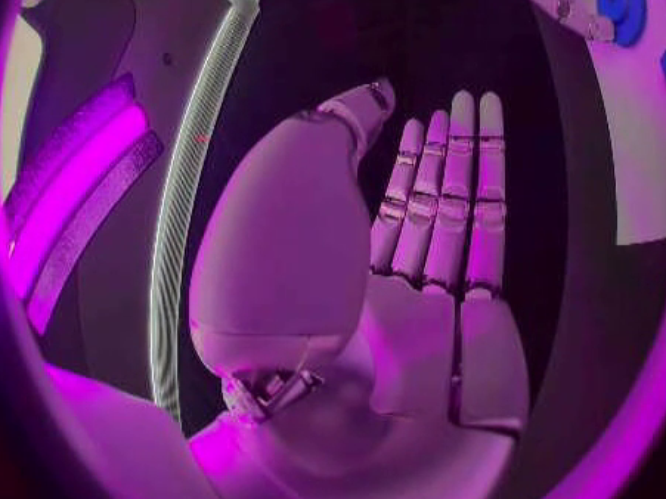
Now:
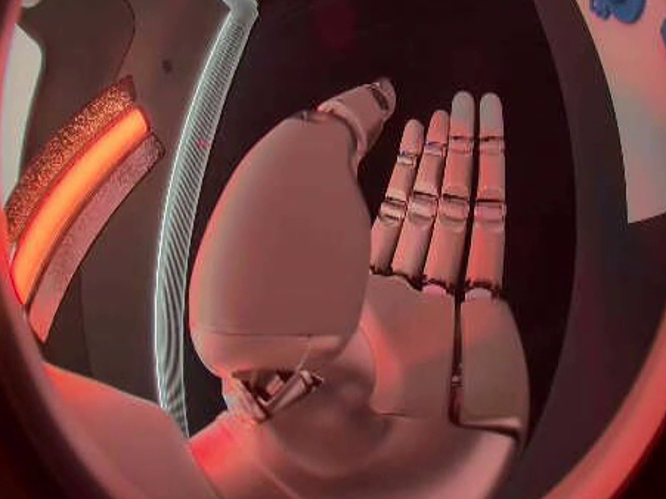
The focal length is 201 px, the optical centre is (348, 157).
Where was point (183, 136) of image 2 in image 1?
[182, 131]
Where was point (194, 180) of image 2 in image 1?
[191, 176]
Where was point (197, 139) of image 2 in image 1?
[195, 134]
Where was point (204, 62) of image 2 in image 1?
[204, 57]
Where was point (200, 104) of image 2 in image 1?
[199, 99]
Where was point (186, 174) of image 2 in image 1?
[183, 170]
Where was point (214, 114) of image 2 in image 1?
[214, 109]
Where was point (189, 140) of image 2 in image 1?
[188, 135]
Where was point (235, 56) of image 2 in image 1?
[235, 52]
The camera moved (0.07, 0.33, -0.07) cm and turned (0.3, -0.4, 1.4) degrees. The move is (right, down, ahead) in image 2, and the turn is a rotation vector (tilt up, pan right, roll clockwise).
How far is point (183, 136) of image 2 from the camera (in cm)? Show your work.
Match in image 1: (182, 131)
Lens distortion: too large to triangulate
Estimated depth ≈ 118.0 cm
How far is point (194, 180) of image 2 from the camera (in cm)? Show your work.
Match in image 1: (191, 176)
Lens distortion: too large to triangulate
Estimated depth ≈ 125.0 cm
